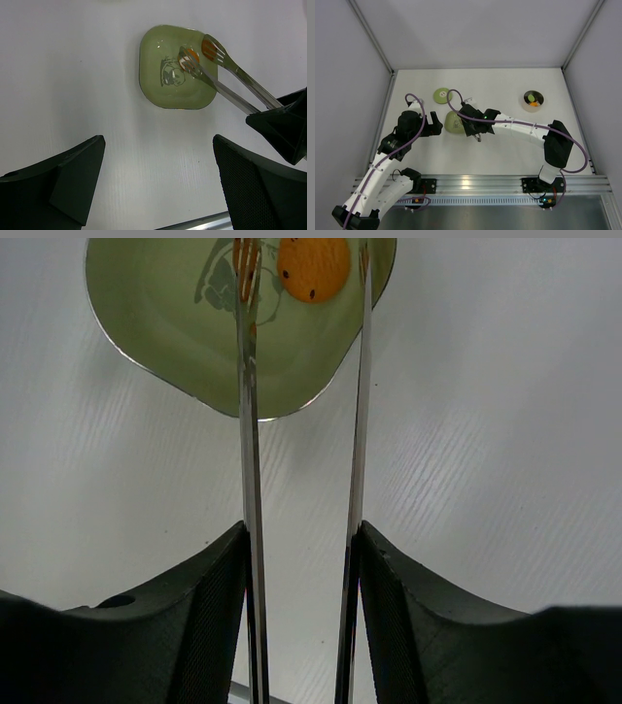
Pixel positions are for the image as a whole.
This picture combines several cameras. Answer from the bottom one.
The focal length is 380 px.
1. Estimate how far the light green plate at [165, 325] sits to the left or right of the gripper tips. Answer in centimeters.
Maybe 8.3 cm to the left.
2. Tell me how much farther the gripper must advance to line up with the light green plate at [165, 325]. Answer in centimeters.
13.4 cm from the fingertips.
